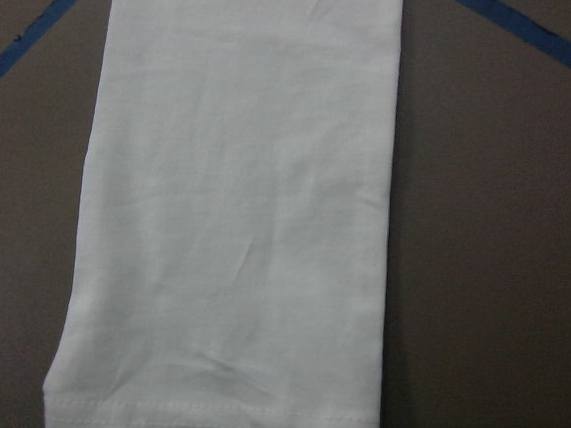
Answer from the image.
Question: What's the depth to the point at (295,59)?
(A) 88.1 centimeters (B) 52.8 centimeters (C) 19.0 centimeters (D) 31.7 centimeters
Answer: (C)

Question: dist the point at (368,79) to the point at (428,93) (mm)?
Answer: 24 millimeters

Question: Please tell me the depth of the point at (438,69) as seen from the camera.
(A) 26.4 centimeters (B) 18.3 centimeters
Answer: (B)

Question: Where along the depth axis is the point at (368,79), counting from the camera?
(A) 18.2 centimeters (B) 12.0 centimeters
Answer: (A)

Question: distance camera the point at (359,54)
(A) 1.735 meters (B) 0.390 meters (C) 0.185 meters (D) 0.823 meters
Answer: (C)

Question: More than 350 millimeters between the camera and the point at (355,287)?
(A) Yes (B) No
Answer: (B)

